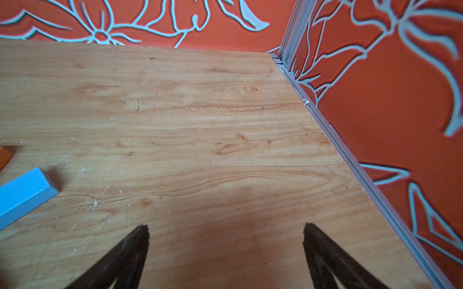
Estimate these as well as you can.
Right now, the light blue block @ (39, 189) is 17.8 centimeters from the gripper tips.
